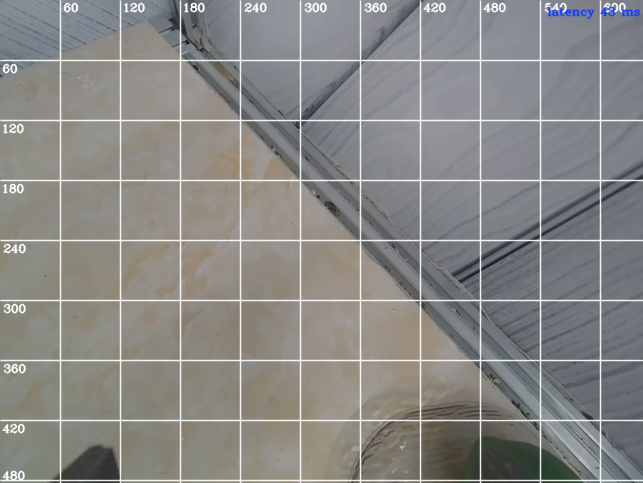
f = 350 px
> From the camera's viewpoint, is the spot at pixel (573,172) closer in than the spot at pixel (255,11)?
Yes
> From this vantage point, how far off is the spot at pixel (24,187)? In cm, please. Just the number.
27.9
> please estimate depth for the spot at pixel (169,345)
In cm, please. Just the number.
23.7
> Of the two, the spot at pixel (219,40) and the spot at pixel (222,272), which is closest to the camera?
spot at pixel (222,272)
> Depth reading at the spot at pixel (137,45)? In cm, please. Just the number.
37.1
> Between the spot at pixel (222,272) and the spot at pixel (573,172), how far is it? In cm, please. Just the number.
24.4
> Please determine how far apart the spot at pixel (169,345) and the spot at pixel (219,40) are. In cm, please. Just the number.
34.4
